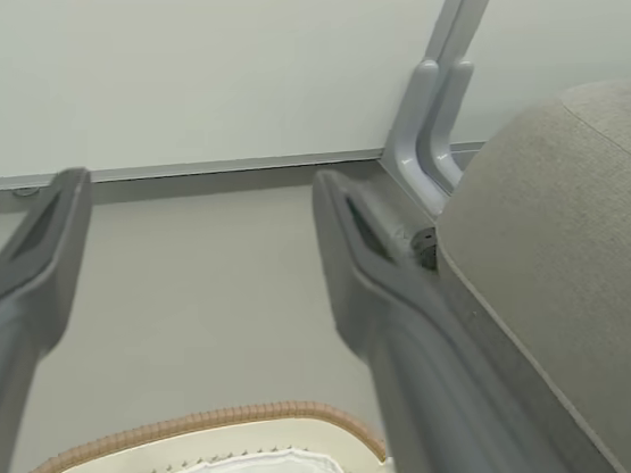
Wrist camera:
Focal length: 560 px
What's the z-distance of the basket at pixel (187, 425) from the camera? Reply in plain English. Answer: The distance between the lens and the basket at pixel (187, 425) is 438 millimeters.
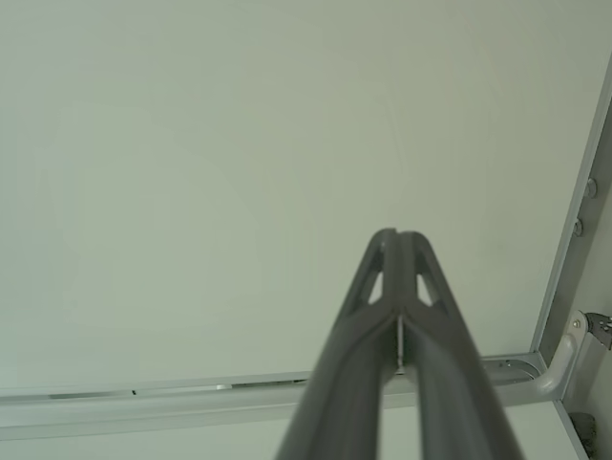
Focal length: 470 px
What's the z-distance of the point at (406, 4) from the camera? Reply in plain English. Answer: The distance between the lens and the point at (406, 4) is 613 millimeters.
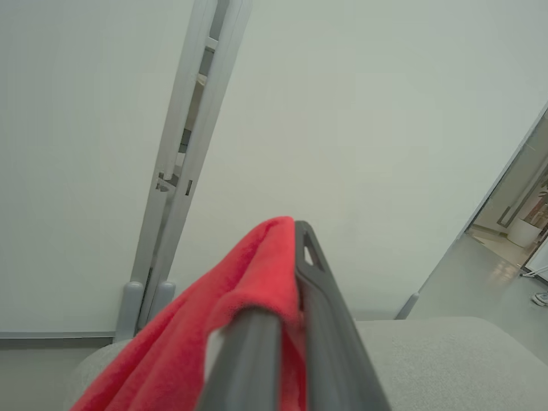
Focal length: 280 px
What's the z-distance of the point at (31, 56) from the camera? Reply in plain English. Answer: The distance between the lens and the point at (31, 56) is 410 millimeters.
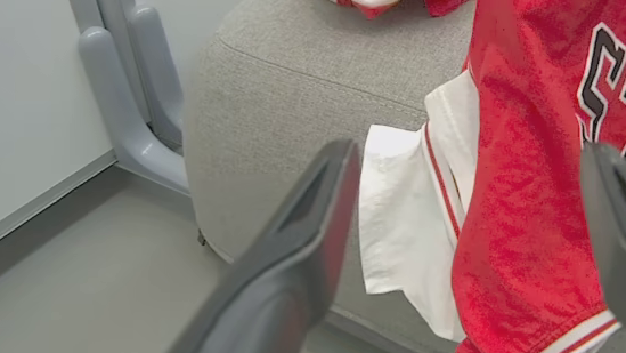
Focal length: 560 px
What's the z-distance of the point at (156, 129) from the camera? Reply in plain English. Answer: The distance between the lens and the point at (156, 129) is 816 millimeters.
